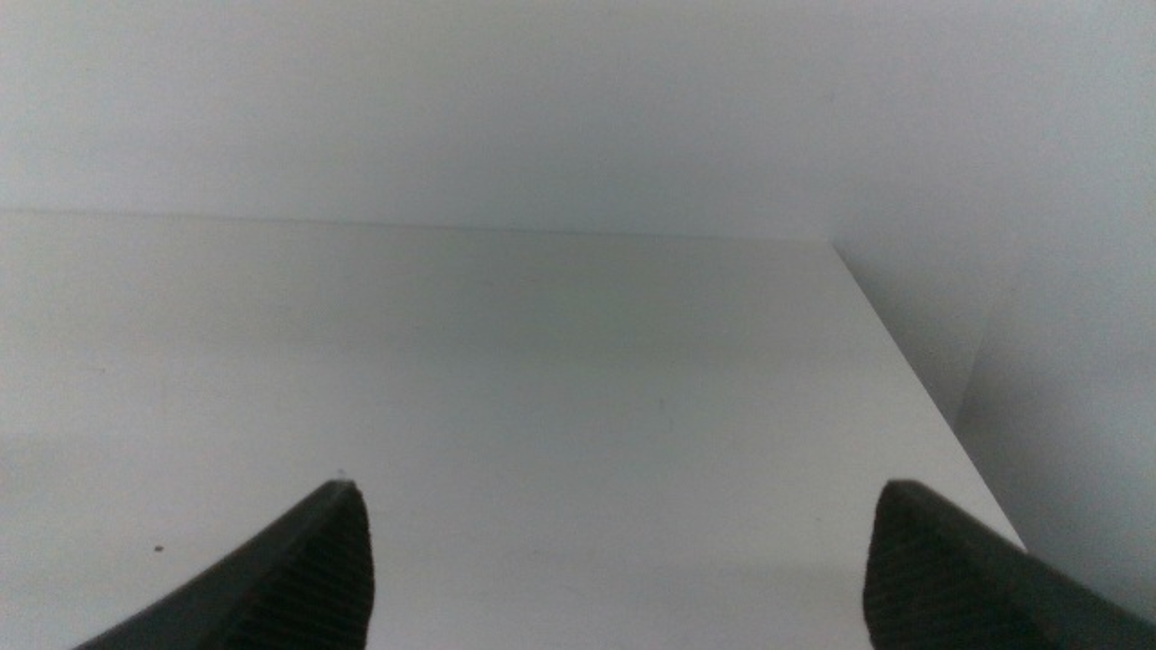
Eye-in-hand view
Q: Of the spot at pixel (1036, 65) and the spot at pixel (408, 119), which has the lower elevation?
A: It's the spot at pixel (408, 119).
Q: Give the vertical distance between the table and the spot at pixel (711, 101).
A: Its height is 11.0 centimetres.
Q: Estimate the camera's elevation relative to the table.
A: The camera is at 24.6 centimetres.
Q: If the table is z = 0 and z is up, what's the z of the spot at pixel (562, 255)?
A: It's 0.0 centimetres up.
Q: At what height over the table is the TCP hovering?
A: The tips are 16.1 centimetres up.
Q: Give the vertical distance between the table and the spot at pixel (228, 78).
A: Its height is 11.0 centimetres.
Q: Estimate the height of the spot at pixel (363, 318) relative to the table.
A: Its height is 0.0 centimetres.
